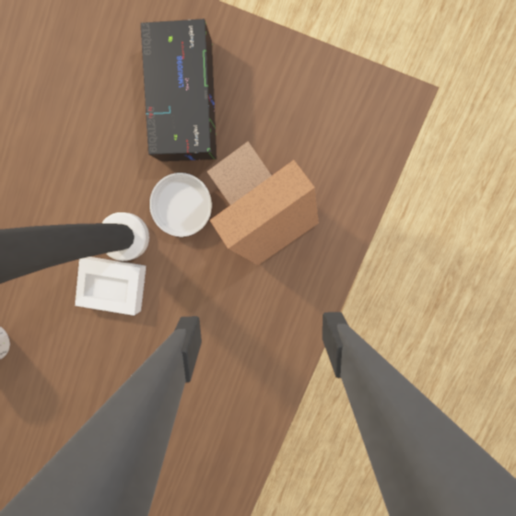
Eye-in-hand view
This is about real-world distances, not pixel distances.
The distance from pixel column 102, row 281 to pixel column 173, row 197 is 0.210 m.
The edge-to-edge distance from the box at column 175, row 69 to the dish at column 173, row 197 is 0.027 m.
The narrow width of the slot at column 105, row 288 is 0.045 m.
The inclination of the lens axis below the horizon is 84 deg.
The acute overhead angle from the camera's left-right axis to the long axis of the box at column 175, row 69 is 88 deg.
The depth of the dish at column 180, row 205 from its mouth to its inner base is 0.021 m.
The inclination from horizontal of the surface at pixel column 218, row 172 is 0 deg.
